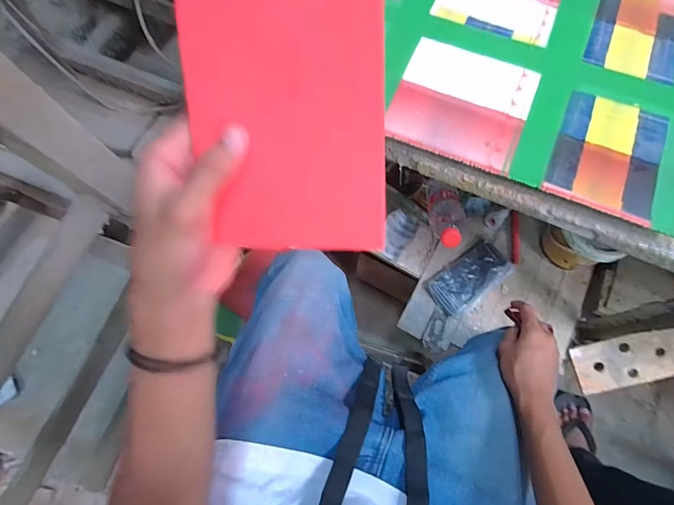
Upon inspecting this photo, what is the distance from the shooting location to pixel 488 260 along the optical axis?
0.696 m

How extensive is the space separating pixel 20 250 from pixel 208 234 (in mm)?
742

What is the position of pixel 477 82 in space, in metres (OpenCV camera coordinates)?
(0.190, -0.229, 0.464)

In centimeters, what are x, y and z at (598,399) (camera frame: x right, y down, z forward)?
(67.6, 37.8, 88.3)

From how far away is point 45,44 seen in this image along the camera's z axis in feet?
3.525

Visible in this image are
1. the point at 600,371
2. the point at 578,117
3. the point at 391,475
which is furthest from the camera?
the point at 600,371

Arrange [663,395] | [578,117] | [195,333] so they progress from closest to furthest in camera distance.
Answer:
[195,333], [578,117], [663,395]

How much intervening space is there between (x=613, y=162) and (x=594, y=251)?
243 millimetres

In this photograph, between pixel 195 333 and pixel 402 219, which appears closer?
pixel 195 333

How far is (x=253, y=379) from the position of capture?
1.355ft

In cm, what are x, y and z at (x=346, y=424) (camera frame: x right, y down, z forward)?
(1.1, 19.2, 40.3)

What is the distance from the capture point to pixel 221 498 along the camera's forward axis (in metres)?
0.361

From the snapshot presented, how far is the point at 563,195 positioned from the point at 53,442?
0.694m

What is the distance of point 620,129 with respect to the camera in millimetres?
426

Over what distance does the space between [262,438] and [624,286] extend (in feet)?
2.352

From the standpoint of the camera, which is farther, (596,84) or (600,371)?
(600,371)

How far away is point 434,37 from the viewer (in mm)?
491

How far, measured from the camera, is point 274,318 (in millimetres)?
456

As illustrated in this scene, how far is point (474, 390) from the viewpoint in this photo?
44.2 cm

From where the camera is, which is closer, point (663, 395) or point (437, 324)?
point (437, 324)

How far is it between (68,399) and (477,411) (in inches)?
20.26

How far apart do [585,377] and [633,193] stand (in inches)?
16.15

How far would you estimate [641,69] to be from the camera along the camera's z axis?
44.9 cm
